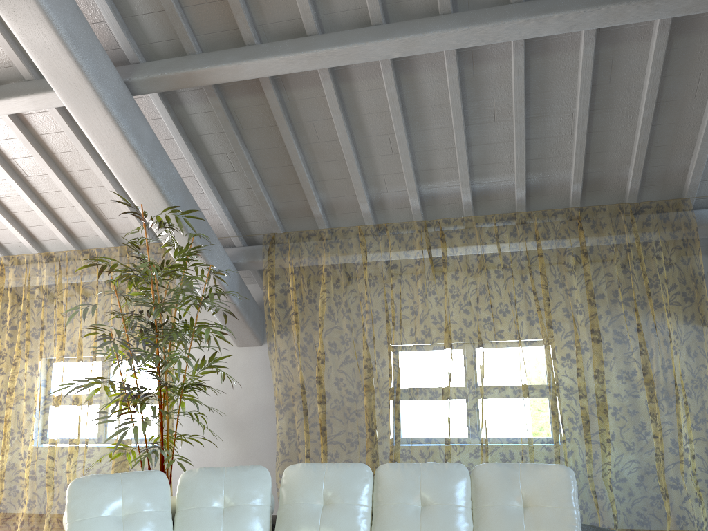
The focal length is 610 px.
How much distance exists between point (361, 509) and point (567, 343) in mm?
8015

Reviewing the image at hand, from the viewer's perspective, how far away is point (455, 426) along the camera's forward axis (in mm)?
9742

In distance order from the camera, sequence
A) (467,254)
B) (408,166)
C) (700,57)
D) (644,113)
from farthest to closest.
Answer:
(467,254)
(408,166)
(644,113)
(700,57)

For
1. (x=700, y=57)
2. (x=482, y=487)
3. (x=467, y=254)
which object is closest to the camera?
(x=482, y=487)

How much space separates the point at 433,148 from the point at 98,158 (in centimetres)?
276

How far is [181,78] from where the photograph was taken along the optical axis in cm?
408

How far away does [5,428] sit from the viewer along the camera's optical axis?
765 inches

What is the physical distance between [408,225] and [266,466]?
646 centimetres

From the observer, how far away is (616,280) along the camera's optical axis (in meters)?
10.2

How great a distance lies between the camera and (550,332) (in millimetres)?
14361

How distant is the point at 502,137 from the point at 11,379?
2062 centimetres

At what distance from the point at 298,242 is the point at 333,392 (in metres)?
3.00

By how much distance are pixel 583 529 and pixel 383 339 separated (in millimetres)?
8583

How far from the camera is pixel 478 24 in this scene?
3616 millimetres

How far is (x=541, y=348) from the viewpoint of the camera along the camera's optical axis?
33.9 ft

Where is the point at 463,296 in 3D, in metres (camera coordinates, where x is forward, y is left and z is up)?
(10.98, -1.96, -0.56)

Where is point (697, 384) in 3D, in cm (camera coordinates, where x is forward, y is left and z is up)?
(955, -534, -185)

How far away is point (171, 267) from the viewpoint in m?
4.21

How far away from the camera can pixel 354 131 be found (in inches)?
183

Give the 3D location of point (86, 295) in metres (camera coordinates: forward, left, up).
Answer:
(13.88, 6.07, -0.68)

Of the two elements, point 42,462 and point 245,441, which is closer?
point 245,441

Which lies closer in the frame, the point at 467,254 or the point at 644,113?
the point at 644,113
